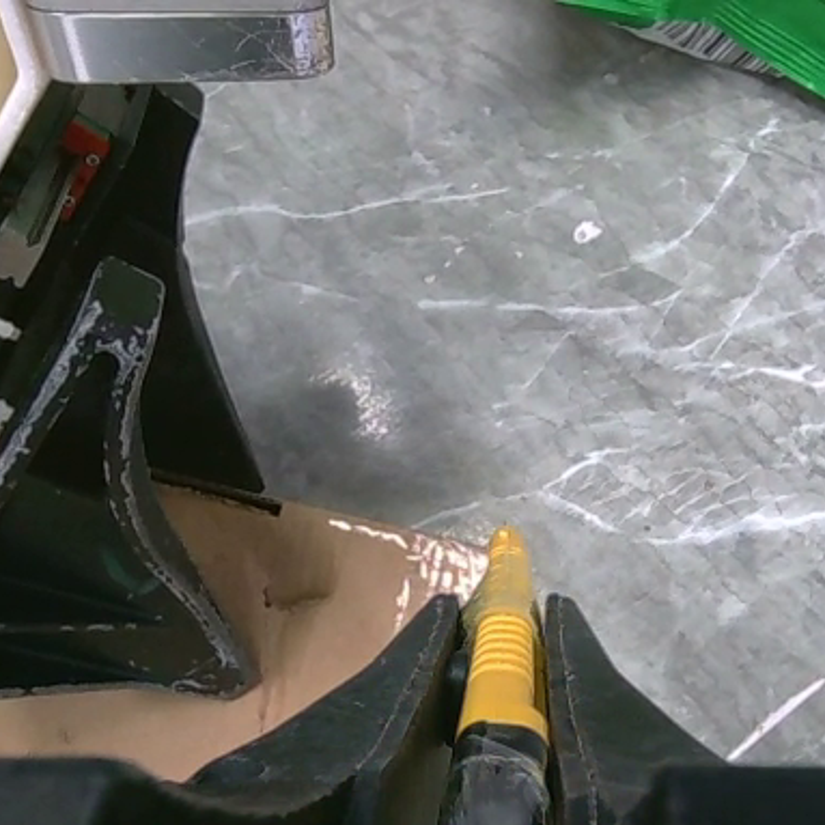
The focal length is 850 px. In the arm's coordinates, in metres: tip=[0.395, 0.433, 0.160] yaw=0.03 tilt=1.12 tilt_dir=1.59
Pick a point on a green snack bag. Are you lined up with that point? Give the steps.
Green snack bag: pixel (823, 44)
Going straight down, the gripper lands at: (500, 617)
Gap right in the picture ≈ 0.114 m
Gap up in the picture ≈ 0.225 m
Picture right, in the arm's axes = (cos(yaw), sin(yaw)) = (cos(0.03), sin(0.03)) = (1.000, 0.030)
Picture up, in the arm's axes = (-sin(yaw), cos(yaw)) = (-0.030, 1.000)
Move = gap right × picture right + gap up × picture up = 0.114 × (1.000, 0.030) + 0.225 × (-0.030, 1.000) = (0.107, 0.228) m
Goal = tip + move = (0.395, 0.433) + (0.107, 0.228) = (0.502, 0.661) m
Length of the move = √(0.107² + 0.228²) = 0.252 m
Lined up (within 0.02 m)? 0.252 ≥ 0.02, so no
